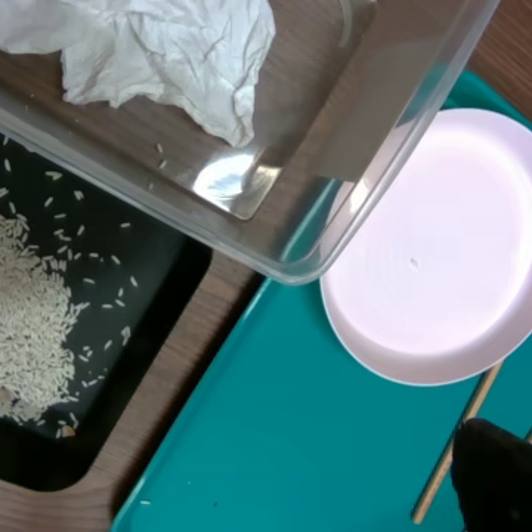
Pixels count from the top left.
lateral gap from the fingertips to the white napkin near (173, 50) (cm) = 2.8 left
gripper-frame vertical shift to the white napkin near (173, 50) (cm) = 6.4 up
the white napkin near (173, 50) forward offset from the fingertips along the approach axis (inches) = 8.5
